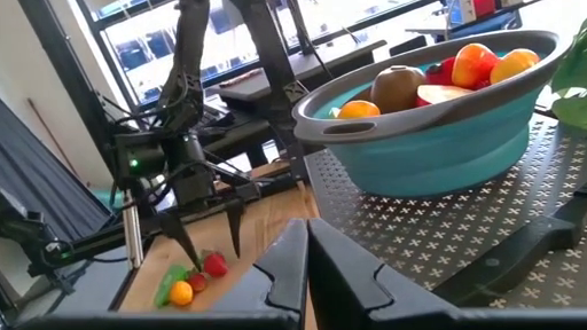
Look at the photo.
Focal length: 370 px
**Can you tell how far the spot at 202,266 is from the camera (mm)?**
532

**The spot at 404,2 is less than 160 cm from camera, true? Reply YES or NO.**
NO.

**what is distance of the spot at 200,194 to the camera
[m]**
0.549

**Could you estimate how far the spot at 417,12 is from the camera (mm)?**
3372

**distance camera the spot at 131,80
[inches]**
129.3

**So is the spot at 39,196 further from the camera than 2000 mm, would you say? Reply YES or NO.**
YES.

